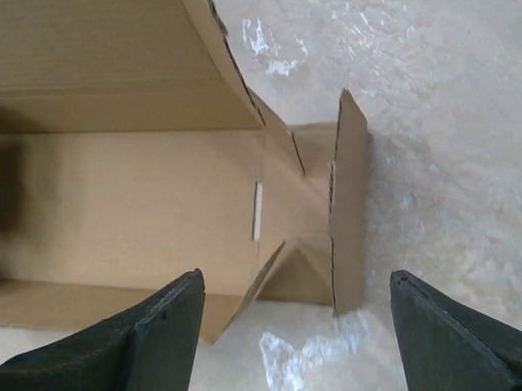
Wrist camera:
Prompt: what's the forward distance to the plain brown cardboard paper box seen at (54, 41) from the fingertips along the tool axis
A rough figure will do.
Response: Estimated 83 mm.

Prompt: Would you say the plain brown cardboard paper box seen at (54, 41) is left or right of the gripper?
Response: Looks like left.

